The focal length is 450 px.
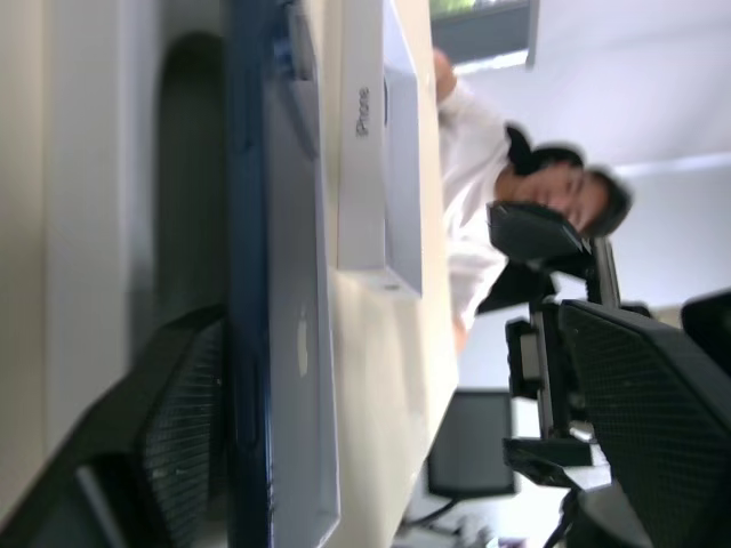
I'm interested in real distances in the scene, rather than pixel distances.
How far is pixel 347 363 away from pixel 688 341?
18.6 centimetres

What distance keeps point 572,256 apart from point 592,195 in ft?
2.748

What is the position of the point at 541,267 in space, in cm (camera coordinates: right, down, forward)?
(8.2, -0.4, 21.0)

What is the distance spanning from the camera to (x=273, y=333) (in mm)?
87

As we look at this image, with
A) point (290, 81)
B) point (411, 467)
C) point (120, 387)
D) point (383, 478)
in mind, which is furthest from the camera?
point (411, 467)

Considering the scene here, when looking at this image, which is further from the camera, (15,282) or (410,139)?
(410,139)

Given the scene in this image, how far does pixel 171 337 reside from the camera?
0.073m

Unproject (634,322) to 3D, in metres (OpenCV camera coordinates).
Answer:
(0.047, 0.008, 0.078)

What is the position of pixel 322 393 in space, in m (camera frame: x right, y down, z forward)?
(-0.017, 0.046, 0.175)

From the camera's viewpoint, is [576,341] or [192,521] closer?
[192,521]

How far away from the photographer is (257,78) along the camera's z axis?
9.0 cm

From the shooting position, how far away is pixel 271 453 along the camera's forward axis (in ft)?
0.265

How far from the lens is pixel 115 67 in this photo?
0.096 meters

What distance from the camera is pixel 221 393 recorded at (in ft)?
0.262

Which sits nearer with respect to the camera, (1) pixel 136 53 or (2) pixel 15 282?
(2) pixel 15 282

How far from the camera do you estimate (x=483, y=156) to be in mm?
989

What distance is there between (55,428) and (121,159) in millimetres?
55

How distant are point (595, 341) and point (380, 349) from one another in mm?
222

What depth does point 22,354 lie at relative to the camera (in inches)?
3.07

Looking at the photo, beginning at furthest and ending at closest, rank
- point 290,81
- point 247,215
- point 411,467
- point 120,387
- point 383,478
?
point 411,467
point 383,478
point 290,81
point 247,215
point 120,387

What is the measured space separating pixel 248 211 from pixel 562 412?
153 mm

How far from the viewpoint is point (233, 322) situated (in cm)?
8.2
